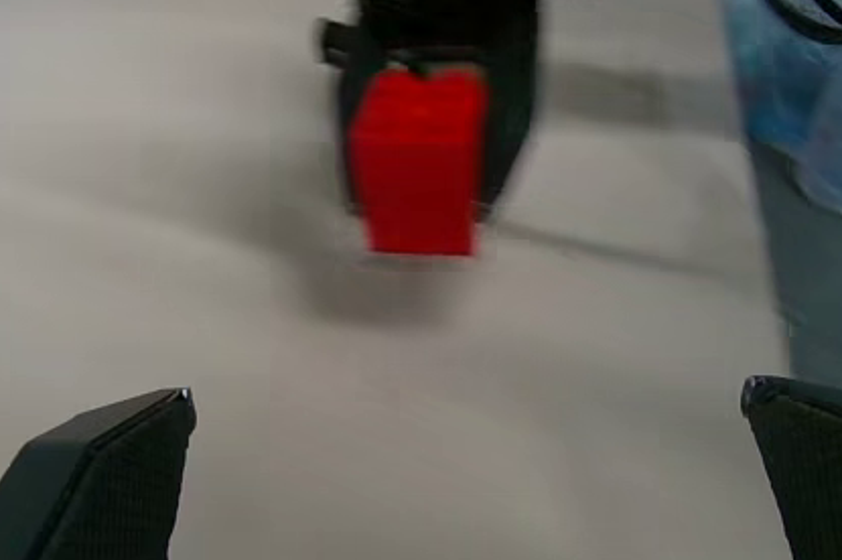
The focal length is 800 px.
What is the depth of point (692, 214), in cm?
27.8
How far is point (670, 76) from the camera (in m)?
0.364
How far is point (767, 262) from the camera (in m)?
0.256
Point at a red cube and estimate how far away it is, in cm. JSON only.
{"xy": [418, 157], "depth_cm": 19.3}
